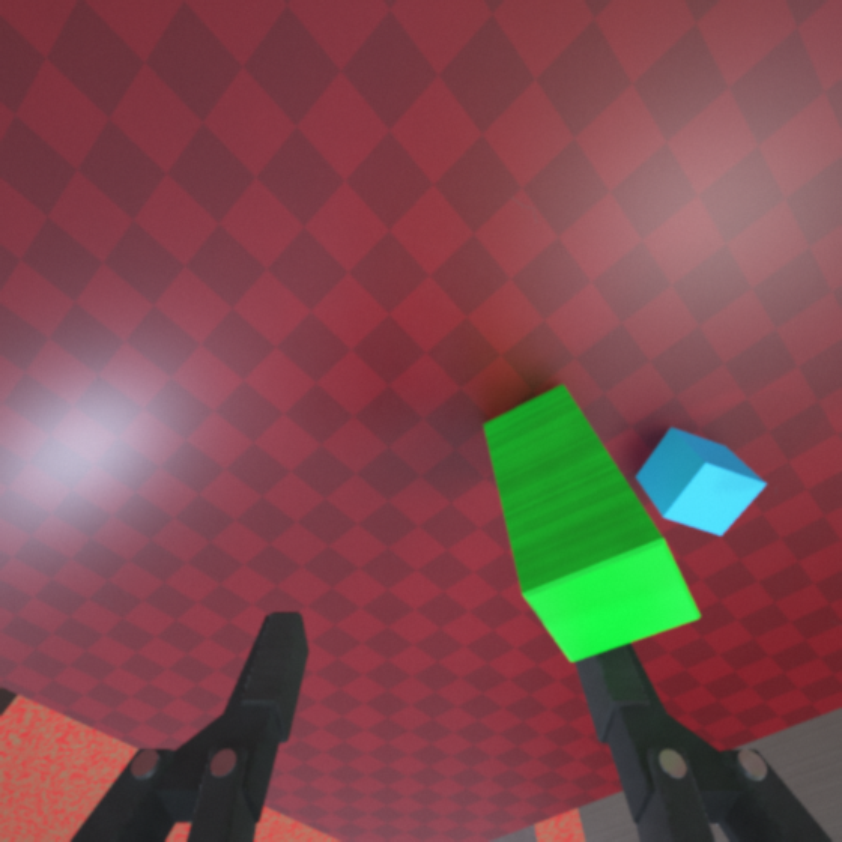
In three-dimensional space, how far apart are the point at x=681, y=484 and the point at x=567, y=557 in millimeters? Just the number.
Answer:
75
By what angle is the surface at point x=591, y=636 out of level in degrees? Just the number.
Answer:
0
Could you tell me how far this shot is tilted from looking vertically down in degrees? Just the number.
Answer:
28
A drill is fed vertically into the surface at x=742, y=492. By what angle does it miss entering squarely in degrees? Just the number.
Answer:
0
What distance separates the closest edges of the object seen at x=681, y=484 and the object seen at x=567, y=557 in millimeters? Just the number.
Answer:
24
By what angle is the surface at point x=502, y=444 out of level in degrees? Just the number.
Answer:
90
